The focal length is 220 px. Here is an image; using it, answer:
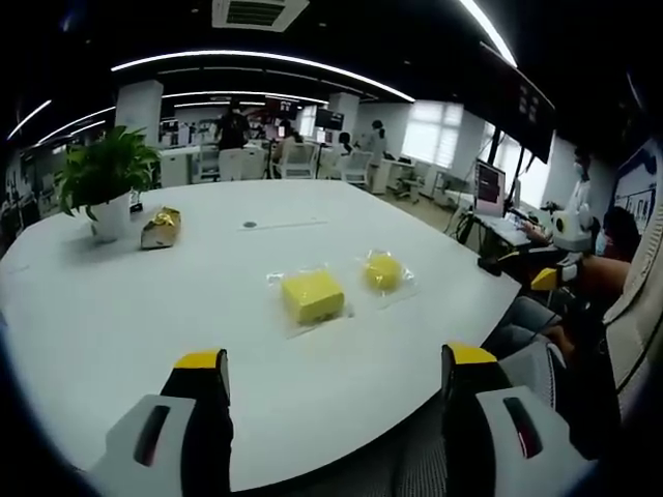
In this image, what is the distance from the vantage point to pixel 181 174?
2344 millimetres

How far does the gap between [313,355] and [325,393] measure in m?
0.064

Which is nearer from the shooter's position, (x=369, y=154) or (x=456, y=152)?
(x=369, y=154)

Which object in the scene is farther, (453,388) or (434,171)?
(434,171)

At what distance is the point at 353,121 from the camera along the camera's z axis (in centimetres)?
610.3

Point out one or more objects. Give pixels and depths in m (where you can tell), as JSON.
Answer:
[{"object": "square block", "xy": [312, 294], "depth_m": 0.342}, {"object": "white bench", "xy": [124, 300]}, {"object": "gold packet", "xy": [160, 226], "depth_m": 0.409}, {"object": "round block", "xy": [382, 270], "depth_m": 0.440}, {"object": "leafy green plant", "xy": [104, 171]}]

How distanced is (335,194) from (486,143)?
180.22 inches

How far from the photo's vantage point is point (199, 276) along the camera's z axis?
1.243 ft

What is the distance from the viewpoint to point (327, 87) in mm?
5301

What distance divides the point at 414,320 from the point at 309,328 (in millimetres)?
195

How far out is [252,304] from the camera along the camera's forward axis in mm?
349

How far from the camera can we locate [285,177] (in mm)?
2786

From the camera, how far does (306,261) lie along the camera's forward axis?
495 mm

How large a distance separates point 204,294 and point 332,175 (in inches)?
121.73

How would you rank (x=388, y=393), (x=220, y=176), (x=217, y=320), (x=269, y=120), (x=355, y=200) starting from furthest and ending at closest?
1. (x=269, y=120)
2. (x=220, y=176)
3. (x=355, y=200)
4. (x=217, y=320)
5. (x=388, y=393)

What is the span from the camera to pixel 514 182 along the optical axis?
4.175ft

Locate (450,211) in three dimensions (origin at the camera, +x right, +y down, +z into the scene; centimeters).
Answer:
(256.3, -83.5, 441.2)

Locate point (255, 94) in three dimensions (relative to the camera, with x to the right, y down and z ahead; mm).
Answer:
(-2233, -4278, 4688)
